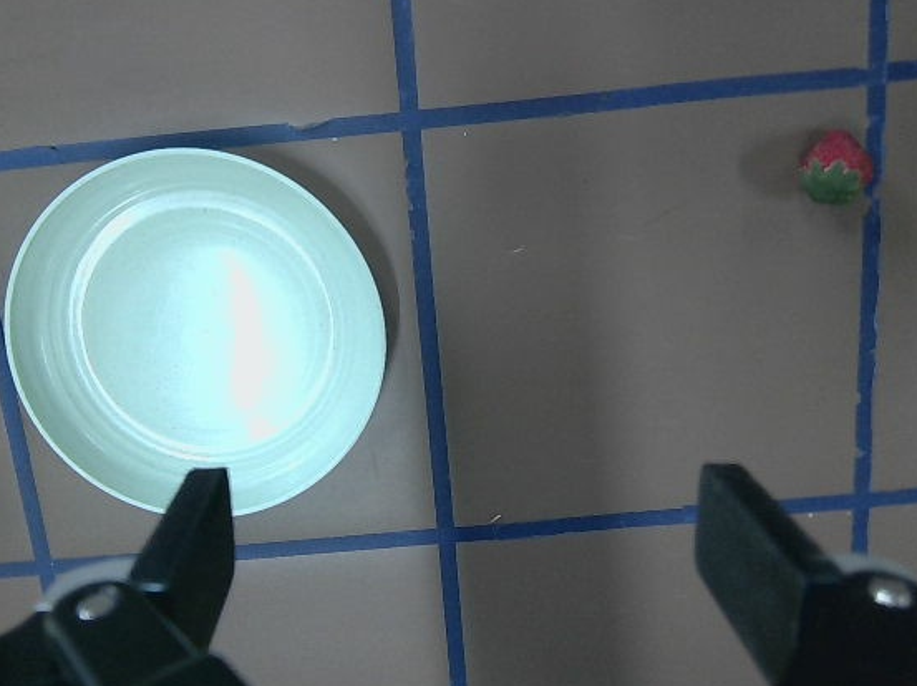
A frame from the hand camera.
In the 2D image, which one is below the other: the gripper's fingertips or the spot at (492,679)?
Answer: the spot at (492,679)
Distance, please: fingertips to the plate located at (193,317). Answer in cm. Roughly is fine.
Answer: 29 cm
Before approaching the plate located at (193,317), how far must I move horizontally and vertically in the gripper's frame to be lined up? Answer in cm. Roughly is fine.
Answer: 13 cm left / 3 cm down
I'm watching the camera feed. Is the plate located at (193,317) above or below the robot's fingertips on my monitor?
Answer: above
